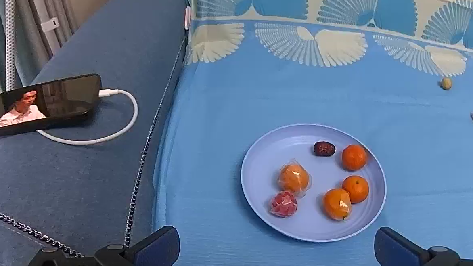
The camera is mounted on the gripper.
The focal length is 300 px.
Q: If the left arm grips the light blue plate at (x=288, y=143) across its width and the right arm grips the red fruit at (x=284, y=203) the same way, which arm's gripper is open narrower, left arm or right arm?
[a] left arm
[b] right arm
A: [b]
Q: If a marble started at the phone and rolled straight toward the left edge of the photo, would it cross the photo's centre line?
[a] yes
[b] no
A: [b]
Q: Tracing a straight line with your finger from the red fruit at (x=284, y=203) toward the phone, do you move right or left?
[a] right
[b] left
A: [b]
Q: On a crowded shelf, which would be easier to squeeze into a gap, the light blue plate at (x=288, y=143) or the red fruit at (x=284, y=203)?
[a] the red fruit
[b] the light blue plate
A: [a]
Q: If a banner gradually covered the image from the bottom up, which of the red fruit at (x=284, y=203) or the phone would be hidden first?
[a] the phone
[b] the red fruit
A: [b]
